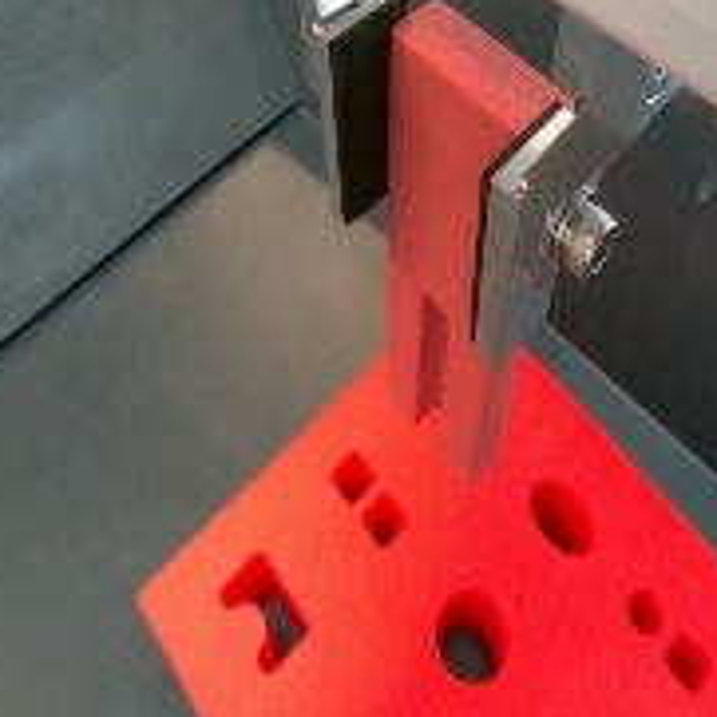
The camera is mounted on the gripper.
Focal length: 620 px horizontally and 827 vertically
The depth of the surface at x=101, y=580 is 36.5 cm.
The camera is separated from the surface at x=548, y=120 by 10.9 cm.
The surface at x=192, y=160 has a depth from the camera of 49.3 cm.
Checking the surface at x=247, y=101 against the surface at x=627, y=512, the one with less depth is the surface at x=627, y=512.
